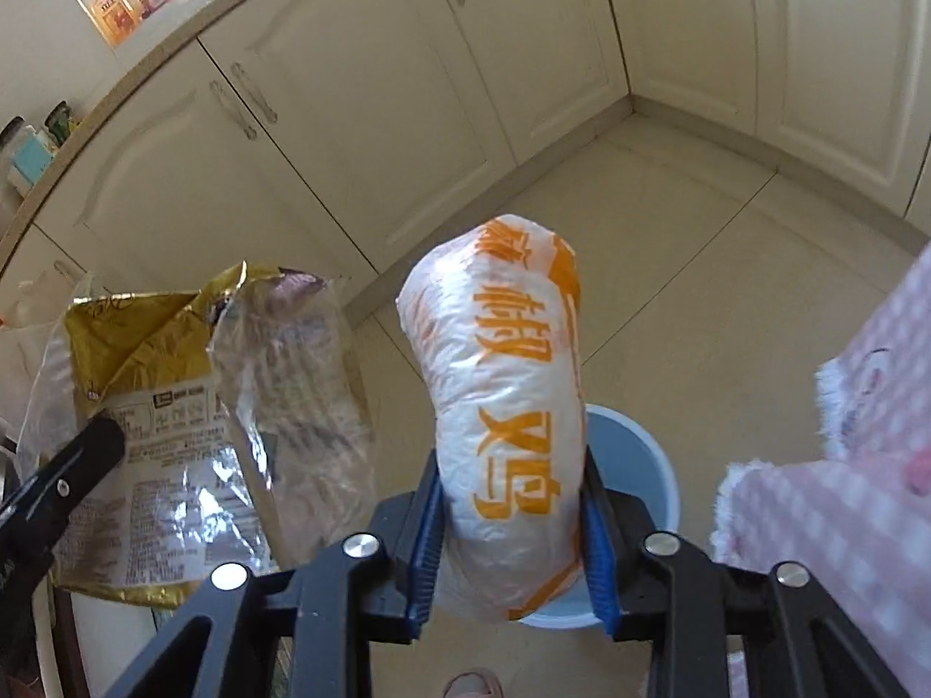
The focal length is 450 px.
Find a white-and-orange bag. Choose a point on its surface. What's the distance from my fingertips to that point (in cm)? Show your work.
Where the fingertips would meet: at (508, 473), depth ~ 12.9 cm
White-and-orange bag: at (490, 305), depth ~ 11.0 cm
Ahead = object depth - fingertip depth = 11.0 - 12.9 = -1.9 cm
Right of the fingertips ~ -0.5 cm
Down from the fingertips ~ -4.8 cm
Total distance = sqrt(ahead**2 + right**2 + down**2) = sqrt((-1.9)**2 + (-0.5)**2 + (-4.8)**2) = 5.2 cm
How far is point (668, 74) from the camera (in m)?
0.92
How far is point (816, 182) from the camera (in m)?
0.79
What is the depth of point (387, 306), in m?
1.04
